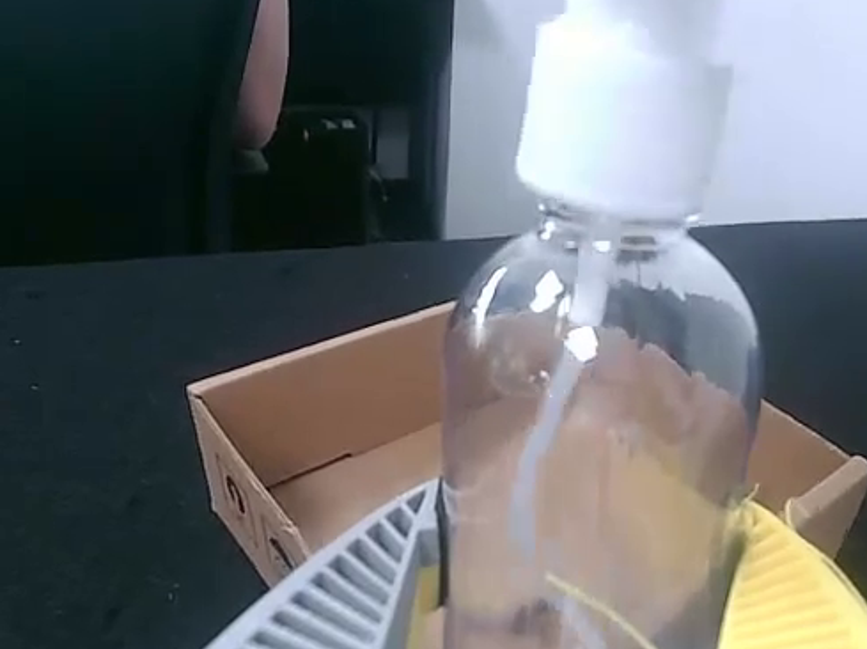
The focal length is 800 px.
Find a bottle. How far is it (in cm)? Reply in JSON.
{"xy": [605, 346], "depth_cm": 9.2}
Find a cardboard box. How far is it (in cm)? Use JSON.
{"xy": [312, 435], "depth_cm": 29.1}
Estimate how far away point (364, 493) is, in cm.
29.4
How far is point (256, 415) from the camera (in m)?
0.270
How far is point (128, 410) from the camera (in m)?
0.319
